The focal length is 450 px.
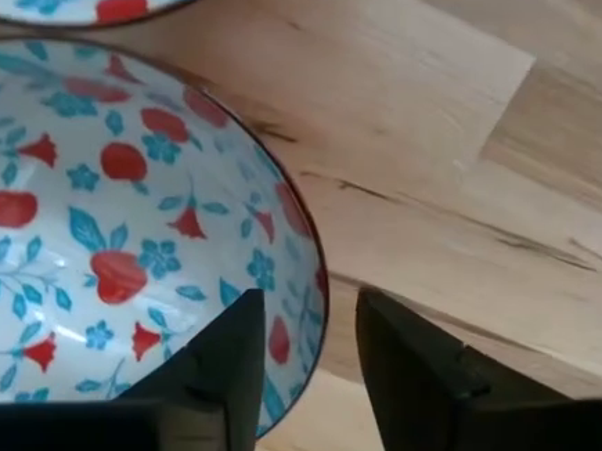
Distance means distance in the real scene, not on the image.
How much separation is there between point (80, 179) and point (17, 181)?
17 millimetres

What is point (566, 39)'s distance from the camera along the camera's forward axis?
13.4cm

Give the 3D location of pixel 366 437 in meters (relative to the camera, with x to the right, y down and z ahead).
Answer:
(0.028, 0.093, 0.196)

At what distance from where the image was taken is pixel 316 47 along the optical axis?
135 millimetres

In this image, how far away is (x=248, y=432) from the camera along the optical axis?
77mm

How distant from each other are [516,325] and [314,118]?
0.109 metres

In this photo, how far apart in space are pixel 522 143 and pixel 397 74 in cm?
4.6

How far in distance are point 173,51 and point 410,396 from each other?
116 mm

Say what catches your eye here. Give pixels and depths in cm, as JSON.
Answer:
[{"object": "table", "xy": [486, 187], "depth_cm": 15.1}]

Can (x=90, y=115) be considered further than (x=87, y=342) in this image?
No

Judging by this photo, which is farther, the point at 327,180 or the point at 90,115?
the point at 327,180

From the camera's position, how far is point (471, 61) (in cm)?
13.6

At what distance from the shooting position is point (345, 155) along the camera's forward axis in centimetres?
14.7

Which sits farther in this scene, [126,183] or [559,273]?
[559,273]

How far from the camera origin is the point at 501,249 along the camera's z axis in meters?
0.160

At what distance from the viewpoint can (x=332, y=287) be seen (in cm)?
16.6

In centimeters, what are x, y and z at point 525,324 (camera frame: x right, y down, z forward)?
(8.3, 3.7, 17.2)

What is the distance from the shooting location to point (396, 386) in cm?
7.9
